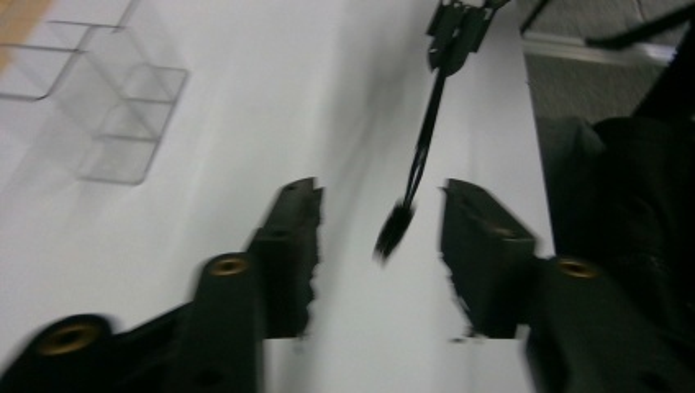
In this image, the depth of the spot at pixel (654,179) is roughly 25.1 cm.
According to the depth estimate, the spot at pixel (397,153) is 29.5 cm from the camera.
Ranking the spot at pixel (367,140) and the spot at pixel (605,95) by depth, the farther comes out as the spot at pixel (605,95).
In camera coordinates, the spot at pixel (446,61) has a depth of 20.7 cm.
